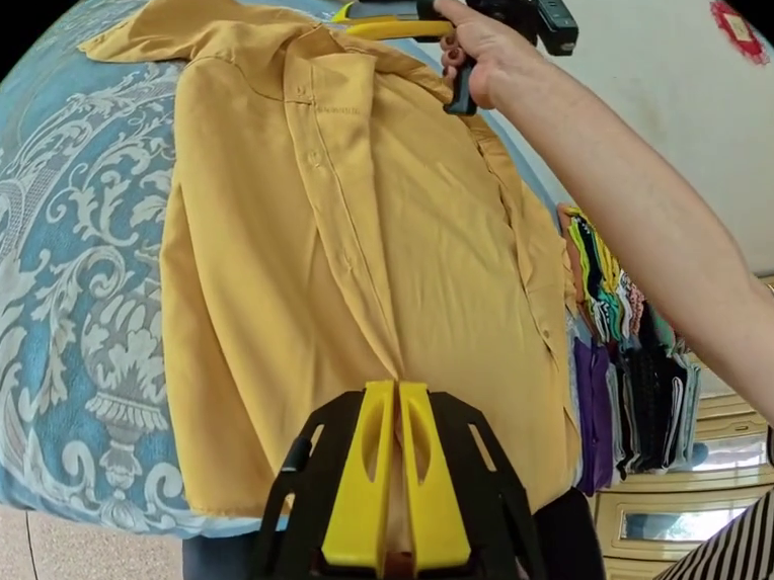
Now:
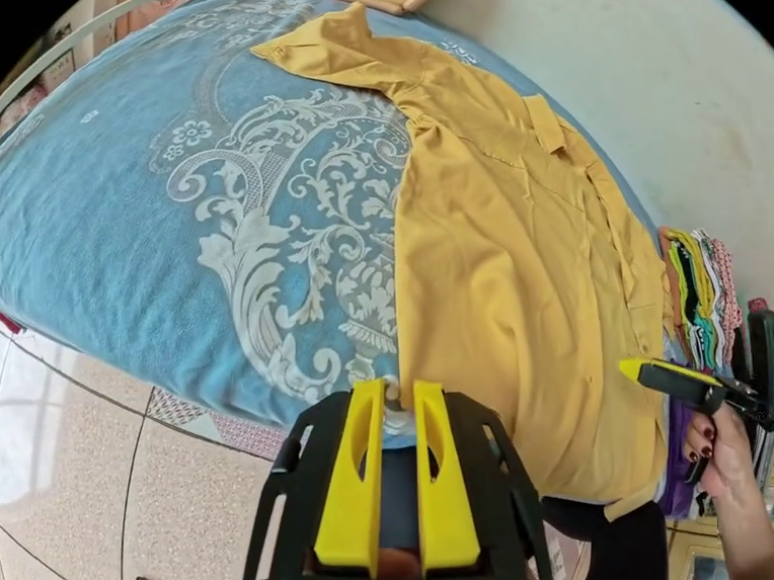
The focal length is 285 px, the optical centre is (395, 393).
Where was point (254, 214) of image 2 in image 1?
[7, 261]
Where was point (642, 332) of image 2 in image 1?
[542, 315]
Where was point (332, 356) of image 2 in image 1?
[82, 452]
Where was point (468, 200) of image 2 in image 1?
[296, 177]
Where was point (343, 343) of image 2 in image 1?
[93, 429]
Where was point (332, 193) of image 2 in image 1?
[96, 204]
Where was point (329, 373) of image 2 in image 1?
[84, 475]
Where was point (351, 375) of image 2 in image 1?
[108, 472]
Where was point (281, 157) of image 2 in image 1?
[52, 171]
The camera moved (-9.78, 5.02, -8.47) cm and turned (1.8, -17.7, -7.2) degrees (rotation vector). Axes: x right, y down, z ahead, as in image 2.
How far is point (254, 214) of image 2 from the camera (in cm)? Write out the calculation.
In image 1: (7, 261)
Lens distortion: too large to triangulate
Estimated depth: about 22.5 cm
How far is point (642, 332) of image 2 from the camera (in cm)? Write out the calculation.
In image 1: (542, 315)
Lens distortion: too large to triangulate
Estimated depth: about 55.8 cm
